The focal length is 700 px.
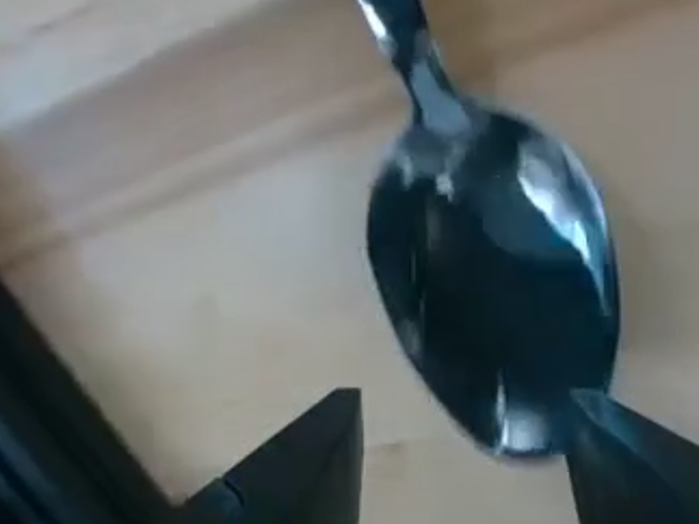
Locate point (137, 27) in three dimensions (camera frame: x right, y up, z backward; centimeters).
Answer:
(-3.5, 3.9, -12.0)

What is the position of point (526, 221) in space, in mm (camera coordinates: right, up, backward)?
(26, 6, -99)

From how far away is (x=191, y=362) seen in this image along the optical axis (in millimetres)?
157

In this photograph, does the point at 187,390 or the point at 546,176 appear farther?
the point at 187,390

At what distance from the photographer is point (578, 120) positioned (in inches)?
4.09

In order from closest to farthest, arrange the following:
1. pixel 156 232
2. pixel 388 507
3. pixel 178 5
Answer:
pixel 178 5 → pixel 156 232 → pixel 388 507

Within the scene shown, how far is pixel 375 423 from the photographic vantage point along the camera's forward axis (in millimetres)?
148

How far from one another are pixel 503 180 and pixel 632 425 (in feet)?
0.12

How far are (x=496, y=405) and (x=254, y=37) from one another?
70 mm

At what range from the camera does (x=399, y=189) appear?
107 mm

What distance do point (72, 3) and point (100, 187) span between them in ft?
0.11

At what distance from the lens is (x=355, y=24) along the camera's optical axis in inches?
4.24

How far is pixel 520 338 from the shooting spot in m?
0.10

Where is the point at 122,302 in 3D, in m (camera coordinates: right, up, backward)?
(-0.048, -0.009, -0.154)

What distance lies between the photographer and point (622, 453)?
8.0 cm

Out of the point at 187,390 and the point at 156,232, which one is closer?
the point at 156,232

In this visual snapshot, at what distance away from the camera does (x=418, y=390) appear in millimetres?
140

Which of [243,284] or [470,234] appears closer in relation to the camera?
[470,234]

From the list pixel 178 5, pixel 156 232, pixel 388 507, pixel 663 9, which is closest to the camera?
pixel 663 9

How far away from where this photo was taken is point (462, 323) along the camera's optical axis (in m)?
0.11

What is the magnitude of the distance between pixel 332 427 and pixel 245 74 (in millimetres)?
61
